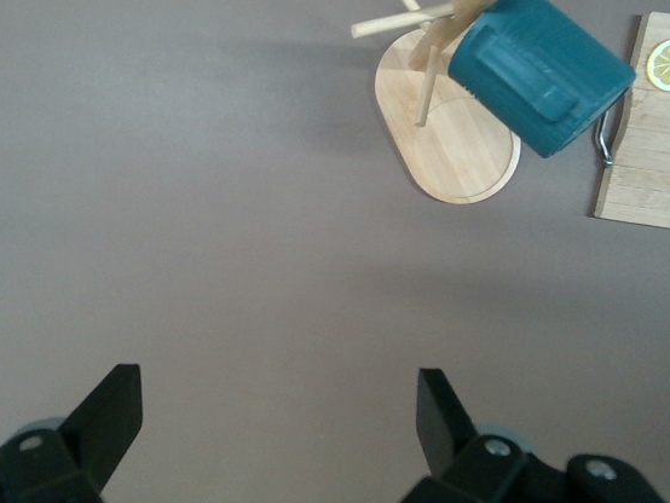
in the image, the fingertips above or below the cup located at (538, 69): Below.
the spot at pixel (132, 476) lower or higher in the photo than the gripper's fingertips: Lower.
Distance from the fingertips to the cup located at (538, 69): 25.1 centimetres.
